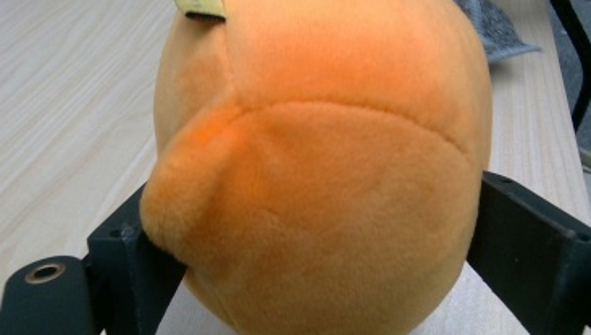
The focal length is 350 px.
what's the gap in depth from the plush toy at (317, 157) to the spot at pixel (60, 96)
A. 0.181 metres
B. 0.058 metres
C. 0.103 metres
A
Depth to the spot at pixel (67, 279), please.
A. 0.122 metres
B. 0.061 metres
B
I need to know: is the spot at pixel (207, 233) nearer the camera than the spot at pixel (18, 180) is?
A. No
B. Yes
B
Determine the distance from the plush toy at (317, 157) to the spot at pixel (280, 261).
0.021 metres
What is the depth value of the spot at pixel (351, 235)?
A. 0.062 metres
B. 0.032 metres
A
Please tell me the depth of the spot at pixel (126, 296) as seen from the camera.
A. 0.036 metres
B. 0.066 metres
B
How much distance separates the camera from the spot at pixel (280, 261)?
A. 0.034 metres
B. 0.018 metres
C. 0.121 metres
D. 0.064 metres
D
